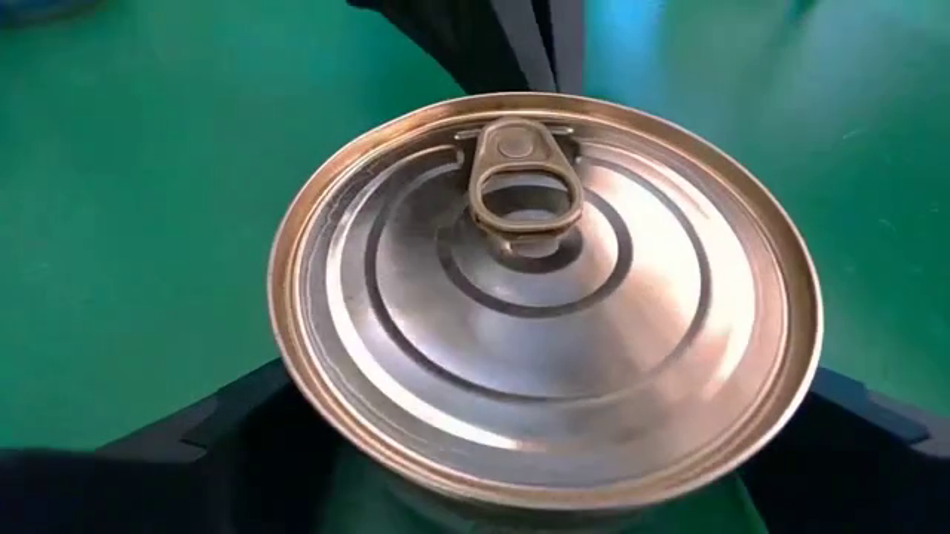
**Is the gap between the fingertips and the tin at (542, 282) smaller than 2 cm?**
No

